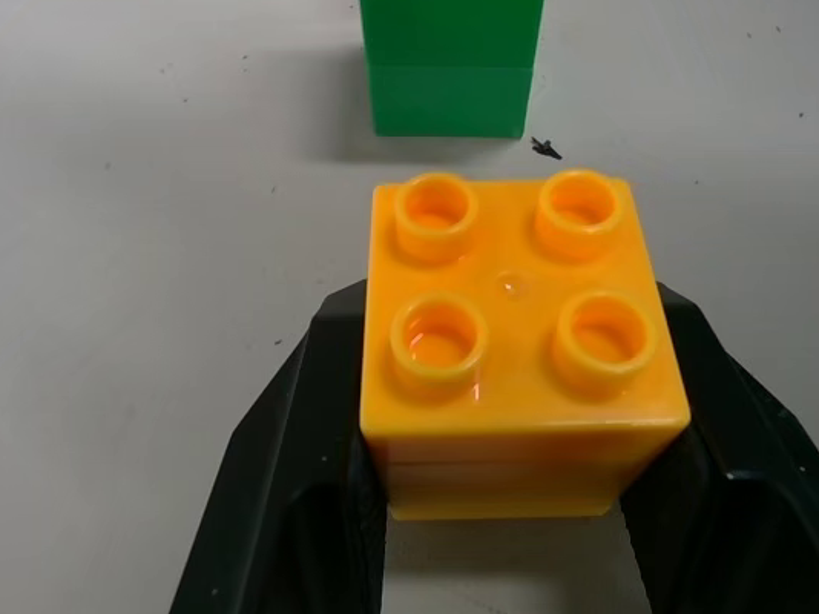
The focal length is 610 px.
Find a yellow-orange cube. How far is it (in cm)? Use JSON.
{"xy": [523, 393], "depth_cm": 6.3}
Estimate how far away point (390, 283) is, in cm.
7.1
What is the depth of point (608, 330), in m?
0.066
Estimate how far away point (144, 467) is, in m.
0.095
